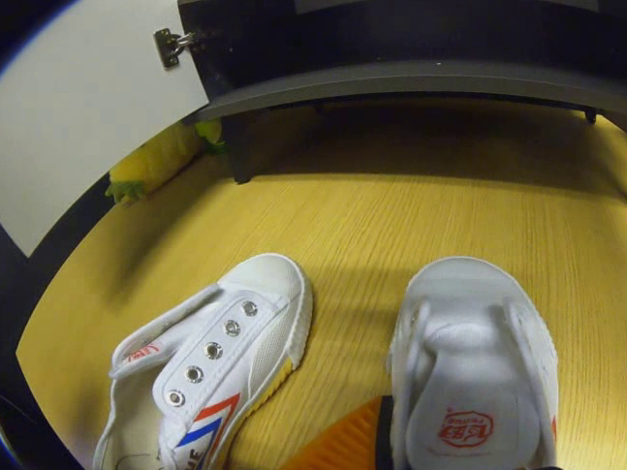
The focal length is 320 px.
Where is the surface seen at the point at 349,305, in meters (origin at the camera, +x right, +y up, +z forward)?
(0.024, -0.056, 0.212)

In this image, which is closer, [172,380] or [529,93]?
[172,380]

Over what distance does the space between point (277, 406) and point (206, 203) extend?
0.977 ft

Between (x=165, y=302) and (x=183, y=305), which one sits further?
(x=165, y=302)

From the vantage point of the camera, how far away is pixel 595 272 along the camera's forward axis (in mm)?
156

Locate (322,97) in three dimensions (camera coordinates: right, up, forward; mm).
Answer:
(0, 130, 236)

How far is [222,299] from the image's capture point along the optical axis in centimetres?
18.7

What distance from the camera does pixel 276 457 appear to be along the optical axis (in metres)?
0.145

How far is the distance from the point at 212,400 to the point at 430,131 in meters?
0.404

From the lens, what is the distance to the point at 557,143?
0.286 m

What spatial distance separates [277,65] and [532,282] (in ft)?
1.447

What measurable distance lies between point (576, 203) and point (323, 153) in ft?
1.001

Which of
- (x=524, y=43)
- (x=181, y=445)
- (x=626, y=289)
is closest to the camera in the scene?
(x=181, y=445)

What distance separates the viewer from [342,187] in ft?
1.052

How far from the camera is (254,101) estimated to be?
0.862 feet

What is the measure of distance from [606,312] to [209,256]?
0.346m

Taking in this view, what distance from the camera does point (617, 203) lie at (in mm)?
191

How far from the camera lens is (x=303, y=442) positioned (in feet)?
0.492

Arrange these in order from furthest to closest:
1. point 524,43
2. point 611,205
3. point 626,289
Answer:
point 524,43, point 611,205, point 626,289

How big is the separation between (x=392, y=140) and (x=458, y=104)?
6.84 inches

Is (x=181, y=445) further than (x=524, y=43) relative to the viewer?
No

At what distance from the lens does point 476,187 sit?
0.865ft

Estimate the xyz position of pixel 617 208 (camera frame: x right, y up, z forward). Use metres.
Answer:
(0.281, 0.039, 0.186)
